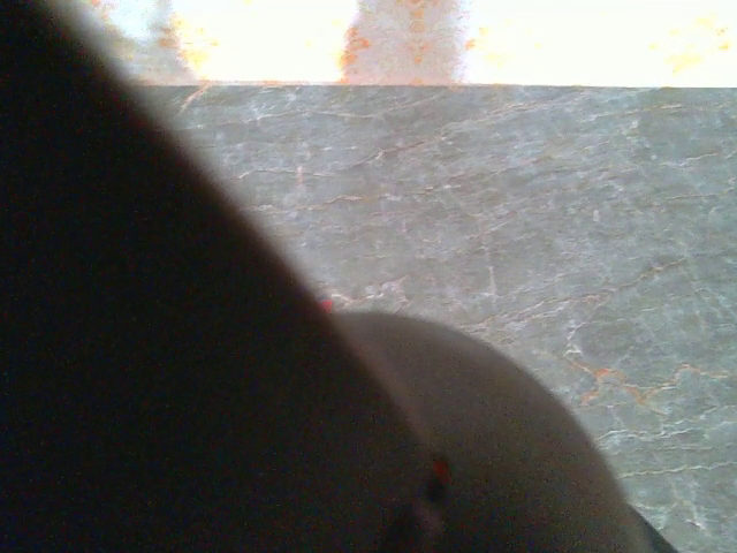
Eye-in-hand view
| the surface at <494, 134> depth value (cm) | 37.2 |
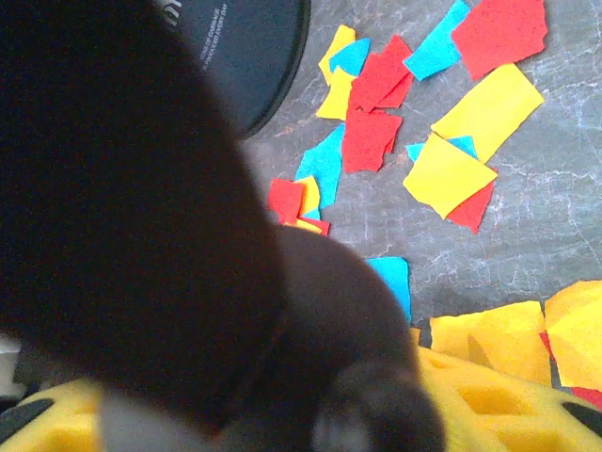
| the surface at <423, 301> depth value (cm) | 26.4 |
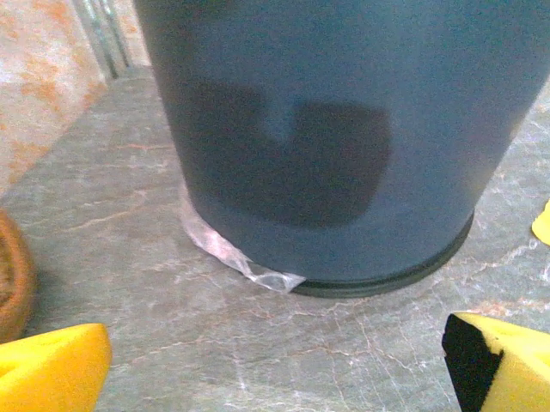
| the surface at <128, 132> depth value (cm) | 34.8 |
